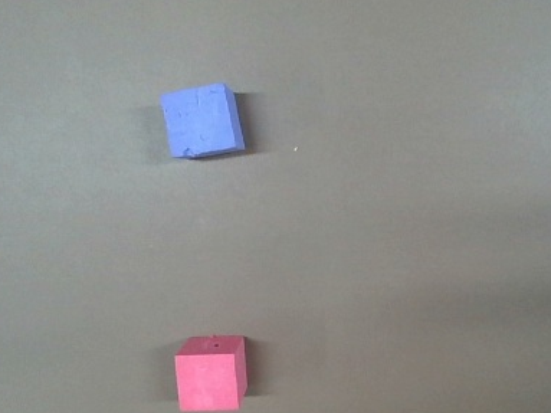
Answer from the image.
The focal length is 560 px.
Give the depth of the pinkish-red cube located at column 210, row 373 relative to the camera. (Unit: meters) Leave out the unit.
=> 0.546
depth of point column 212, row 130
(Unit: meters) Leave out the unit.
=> 0.530
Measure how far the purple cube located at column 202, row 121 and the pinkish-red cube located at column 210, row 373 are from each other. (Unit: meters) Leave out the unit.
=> 0.242
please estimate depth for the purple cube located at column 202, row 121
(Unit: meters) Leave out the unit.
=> 0.531
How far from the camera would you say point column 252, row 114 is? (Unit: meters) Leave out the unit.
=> 0.582
